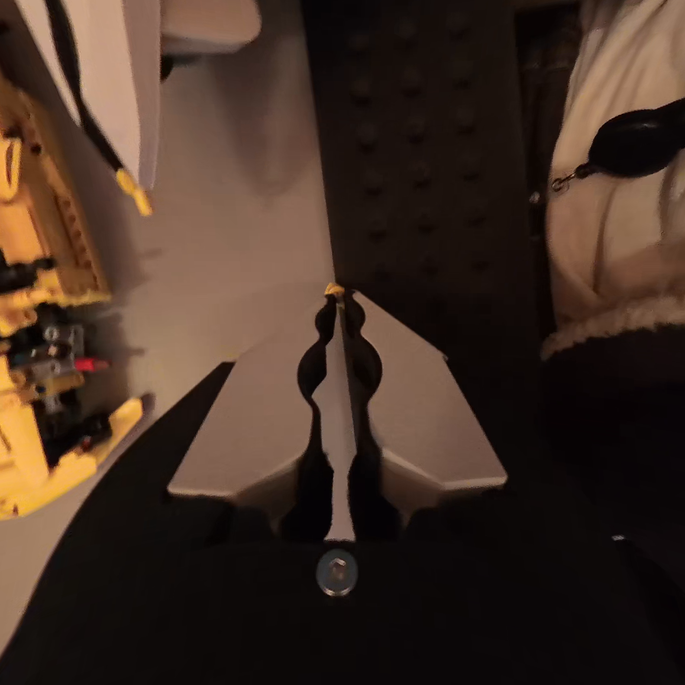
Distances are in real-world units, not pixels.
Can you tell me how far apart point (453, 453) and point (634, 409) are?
12.6 centimetres

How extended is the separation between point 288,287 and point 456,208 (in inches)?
3.78

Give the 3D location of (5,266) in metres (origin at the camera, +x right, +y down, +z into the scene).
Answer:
(-0.138, -0.032, 0.144)

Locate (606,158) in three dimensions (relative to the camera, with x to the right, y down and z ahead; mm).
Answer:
(135, -95, 172)

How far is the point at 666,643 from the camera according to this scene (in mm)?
144

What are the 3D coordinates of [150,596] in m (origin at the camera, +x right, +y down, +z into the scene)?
(-0.026, 0.034, 0.049)

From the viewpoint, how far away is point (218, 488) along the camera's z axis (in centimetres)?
6.6

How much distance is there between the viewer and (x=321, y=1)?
0.161 m

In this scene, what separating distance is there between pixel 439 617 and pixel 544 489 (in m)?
0.032

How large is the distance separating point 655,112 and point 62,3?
0.226 meters

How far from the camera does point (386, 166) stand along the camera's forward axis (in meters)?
0.167

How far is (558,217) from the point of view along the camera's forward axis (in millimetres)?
193

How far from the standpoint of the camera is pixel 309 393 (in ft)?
0.320

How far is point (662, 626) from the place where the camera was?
145mm

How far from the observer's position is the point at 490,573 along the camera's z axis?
0.051 metres

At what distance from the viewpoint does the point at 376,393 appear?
0.086m

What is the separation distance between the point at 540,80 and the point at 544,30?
0.105ft
